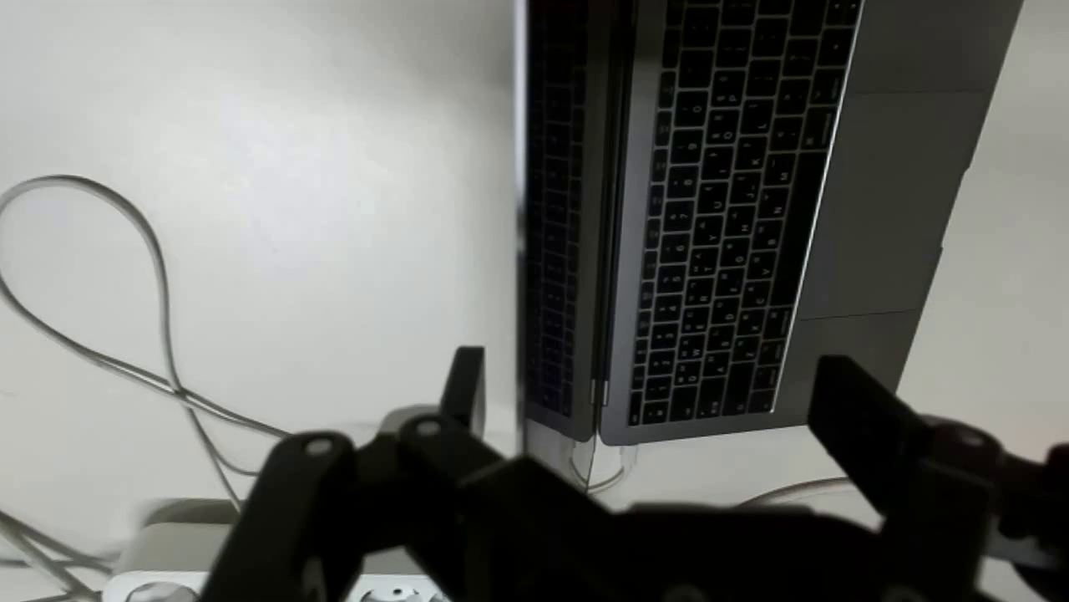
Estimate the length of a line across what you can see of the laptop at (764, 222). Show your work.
True size: about 26.3 cm
Edge pixels: (524, 222), (946, 222)
Size in pixels = 946 - 524 = 422 px
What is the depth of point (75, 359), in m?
0.333
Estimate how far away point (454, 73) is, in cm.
30.1
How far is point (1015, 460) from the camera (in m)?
0.118
